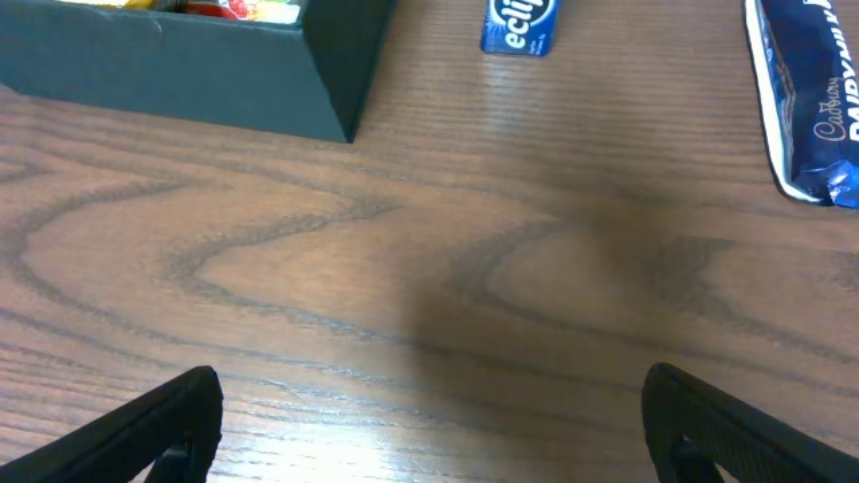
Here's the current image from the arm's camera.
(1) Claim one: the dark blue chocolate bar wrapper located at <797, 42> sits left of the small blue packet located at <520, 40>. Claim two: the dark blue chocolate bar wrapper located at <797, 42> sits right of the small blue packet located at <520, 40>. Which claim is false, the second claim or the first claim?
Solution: The first claim
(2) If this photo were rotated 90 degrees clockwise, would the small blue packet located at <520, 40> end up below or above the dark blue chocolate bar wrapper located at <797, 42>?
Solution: Above
